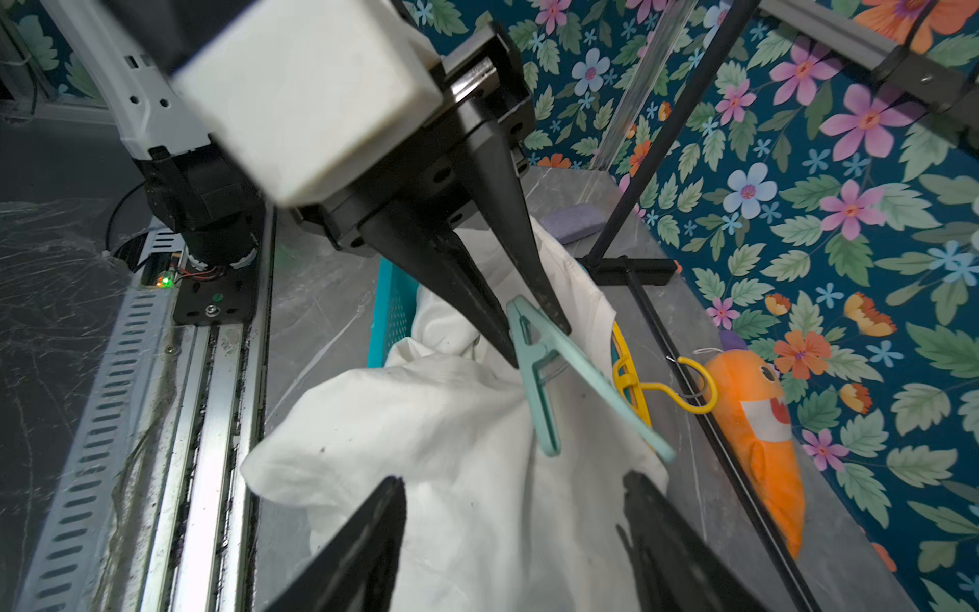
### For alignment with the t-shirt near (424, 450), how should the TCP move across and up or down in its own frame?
Left by 5.3 centimetres, then down by 9.1 centimetres.

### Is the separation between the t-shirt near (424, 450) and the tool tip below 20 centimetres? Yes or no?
Yes.

